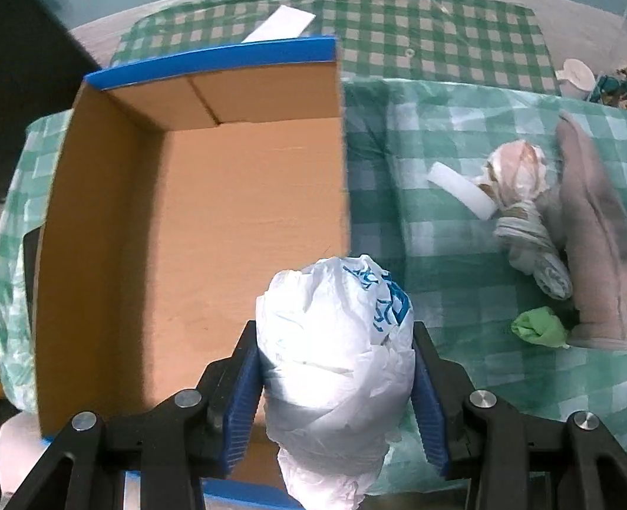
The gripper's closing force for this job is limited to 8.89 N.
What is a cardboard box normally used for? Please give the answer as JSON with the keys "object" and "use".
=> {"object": "cardboard box", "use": "storing or carrying things"}
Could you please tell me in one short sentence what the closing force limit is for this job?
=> The closing force limit is 8.89 N.
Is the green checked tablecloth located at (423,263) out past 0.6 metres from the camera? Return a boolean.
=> false
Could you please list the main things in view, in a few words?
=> Cardboard box, white plastic bag, checked tablecloth, cloth-like items, black gripper
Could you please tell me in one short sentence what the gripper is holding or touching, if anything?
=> The gripper is holding a crumpled white plastic bag with blue markings.
